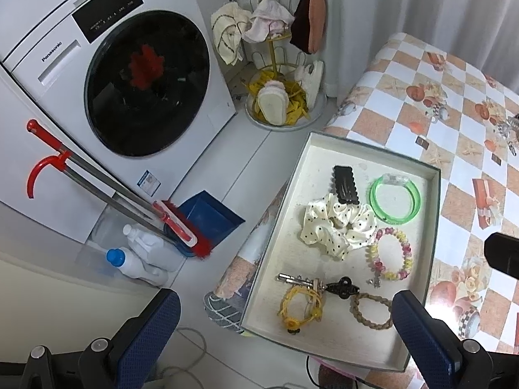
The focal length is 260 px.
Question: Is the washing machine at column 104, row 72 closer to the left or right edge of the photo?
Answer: left

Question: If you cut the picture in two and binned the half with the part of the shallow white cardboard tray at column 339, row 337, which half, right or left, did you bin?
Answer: right

